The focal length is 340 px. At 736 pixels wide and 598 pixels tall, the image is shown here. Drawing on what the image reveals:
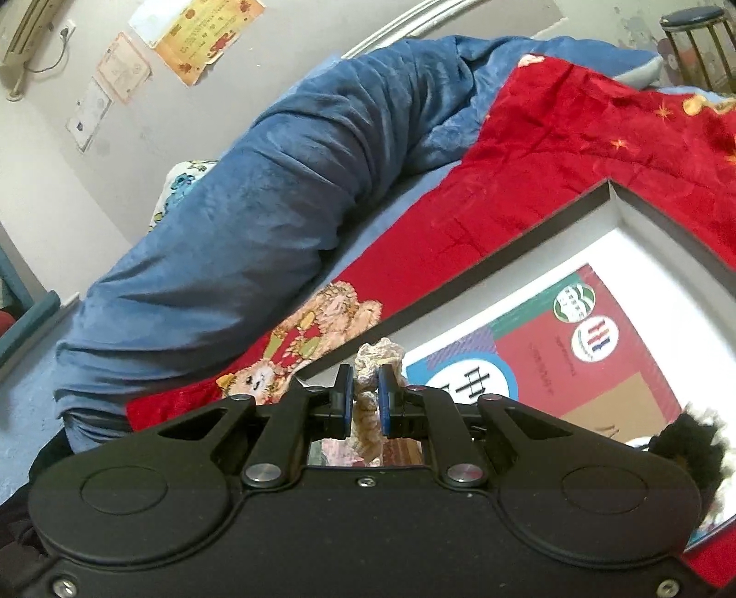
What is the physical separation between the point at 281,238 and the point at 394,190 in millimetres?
268

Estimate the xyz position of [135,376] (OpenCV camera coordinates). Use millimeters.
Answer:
(-410, 155, 495)

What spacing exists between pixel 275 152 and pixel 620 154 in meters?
0.476

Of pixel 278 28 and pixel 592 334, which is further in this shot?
pixel 278 28

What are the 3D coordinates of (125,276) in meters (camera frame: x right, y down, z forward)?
(-0.451, -0.023, 0.529)

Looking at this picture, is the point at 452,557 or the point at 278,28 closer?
the point at 452,557

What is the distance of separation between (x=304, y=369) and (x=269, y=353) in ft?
0.632

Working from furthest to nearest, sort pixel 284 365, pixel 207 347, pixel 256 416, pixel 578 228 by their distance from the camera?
1. pixel 207 347
2. pixel 284 365
3. pixel 578 228
4. pixel 256 416

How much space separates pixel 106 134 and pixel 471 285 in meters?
1.447

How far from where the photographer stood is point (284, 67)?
88.5 centimetres

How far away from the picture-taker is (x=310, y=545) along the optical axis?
0.127 feet

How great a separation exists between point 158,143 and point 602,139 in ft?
4.216

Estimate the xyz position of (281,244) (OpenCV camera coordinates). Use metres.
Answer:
(-0.135, -0.072, 0.537)

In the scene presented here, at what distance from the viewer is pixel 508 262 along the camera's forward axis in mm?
228

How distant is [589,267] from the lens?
19.3 centimetres

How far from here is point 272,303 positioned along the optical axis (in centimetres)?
57.6

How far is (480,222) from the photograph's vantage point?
34.2 cm

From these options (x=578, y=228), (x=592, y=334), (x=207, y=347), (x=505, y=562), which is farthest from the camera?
(x=207, y=347)

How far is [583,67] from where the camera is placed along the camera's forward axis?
33.2 cm

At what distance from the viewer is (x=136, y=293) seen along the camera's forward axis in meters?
0.512

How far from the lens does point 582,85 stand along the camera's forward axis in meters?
0.326

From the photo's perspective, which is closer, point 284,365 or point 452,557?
point 452,557

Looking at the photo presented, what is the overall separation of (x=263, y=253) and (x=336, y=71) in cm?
34.9
